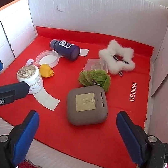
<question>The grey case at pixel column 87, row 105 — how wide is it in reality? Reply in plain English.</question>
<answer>Something like 4.7cm.</answer>
